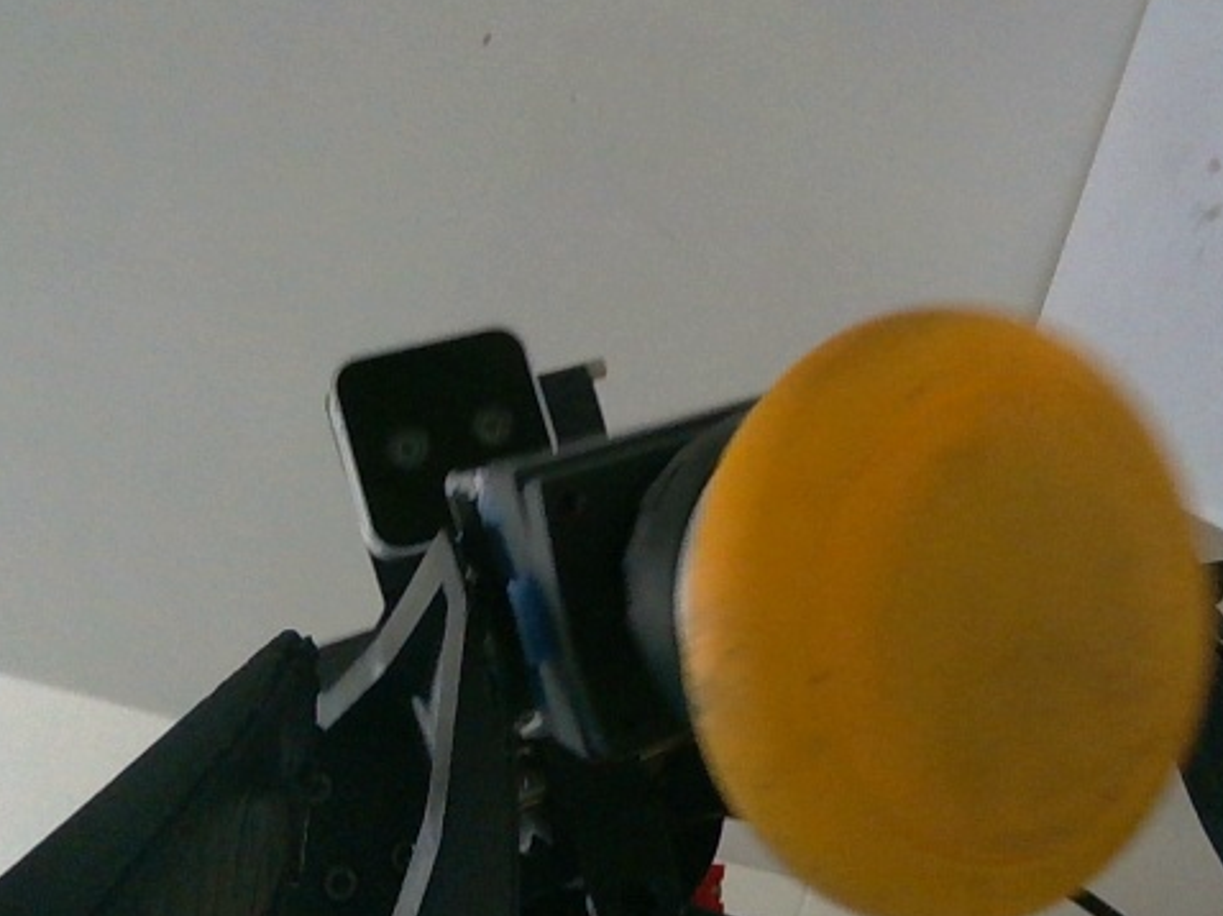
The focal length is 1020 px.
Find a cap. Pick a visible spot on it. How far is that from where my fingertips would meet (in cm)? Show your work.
Where the fingertips would meet: pixel (688, 635), depth ≈ 10.0 cm
Cap: pixel (953, 610), depth ≈ 6.4 cm
Ahead = object depth − fingertip depth = 6.4 − 10.0 = -3.6 cm
Right of the fingertips ≈ 1.4 cm
Down from the fingertips ≈ -1.0 cm
Total distance = √(ahead² + right² + down²) = √((-3.6)² + 1.4² + (-1.0)²) = 4.0 cm
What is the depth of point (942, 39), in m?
0.66
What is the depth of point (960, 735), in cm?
6.4
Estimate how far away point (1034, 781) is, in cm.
6.5
